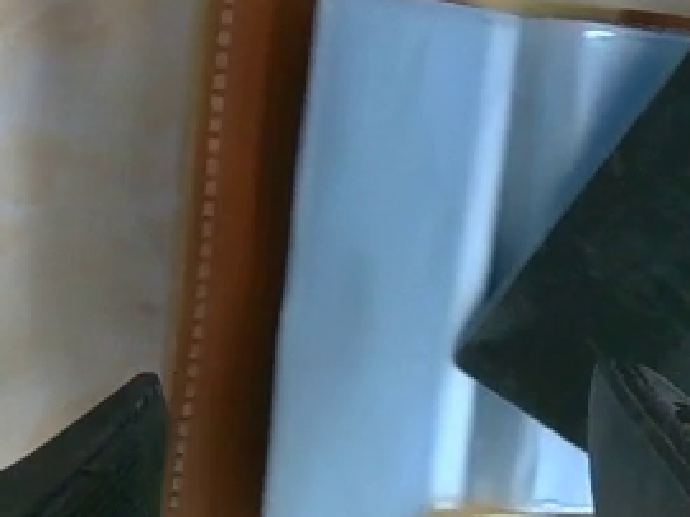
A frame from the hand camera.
In this image, the depth of the point at (408, 222) is roughly 18cm.
From the viewpoint of this photo, the point at (286, 398) is 16cm away.
The distance from the point at (286, 398) to the point at (408, 222) is 4cm.
